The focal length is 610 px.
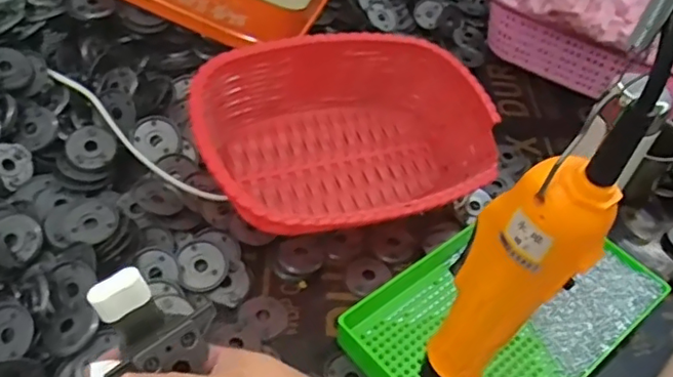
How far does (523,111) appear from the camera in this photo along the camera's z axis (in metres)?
0.725

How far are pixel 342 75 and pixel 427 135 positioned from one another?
0.352 ft

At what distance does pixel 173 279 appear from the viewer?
1.580ft

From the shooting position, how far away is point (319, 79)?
0.610 metres

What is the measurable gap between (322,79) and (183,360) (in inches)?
14.91

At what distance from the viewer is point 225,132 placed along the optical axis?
54.8cm

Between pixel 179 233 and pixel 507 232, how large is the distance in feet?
1.072

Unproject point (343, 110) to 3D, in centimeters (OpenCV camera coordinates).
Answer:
(0.7, -8.0, 61.6)

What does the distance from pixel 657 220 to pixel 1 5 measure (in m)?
0.666

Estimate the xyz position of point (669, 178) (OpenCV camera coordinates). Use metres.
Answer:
(0.342, -0.010, 0.624)

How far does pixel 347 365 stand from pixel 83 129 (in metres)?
0.302

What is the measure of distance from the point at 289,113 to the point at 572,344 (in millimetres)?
331

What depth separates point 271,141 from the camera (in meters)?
0.566

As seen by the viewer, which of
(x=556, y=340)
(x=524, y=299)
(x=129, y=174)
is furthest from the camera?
(x=129, y=174)

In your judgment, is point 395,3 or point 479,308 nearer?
point 479,308

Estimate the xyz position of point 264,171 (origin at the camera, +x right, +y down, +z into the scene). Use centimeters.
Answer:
(-6.5, -1.5, 54.5)

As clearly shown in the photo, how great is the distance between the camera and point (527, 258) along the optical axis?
0.239 meters

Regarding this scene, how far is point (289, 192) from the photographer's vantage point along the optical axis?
0.538m

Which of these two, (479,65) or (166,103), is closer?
(166,103)

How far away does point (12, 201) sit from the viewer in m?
0.493

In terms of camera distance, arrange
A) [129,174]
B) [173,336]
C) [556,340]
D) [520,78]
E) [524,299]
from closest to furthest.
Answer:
[524,299]
[173,336]
[556,340]
[129,174]
[520,78]

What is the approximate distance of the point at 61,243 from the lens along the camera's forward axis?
0.473 metres

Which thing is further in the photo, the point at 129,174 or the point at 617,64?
the point at 617,64
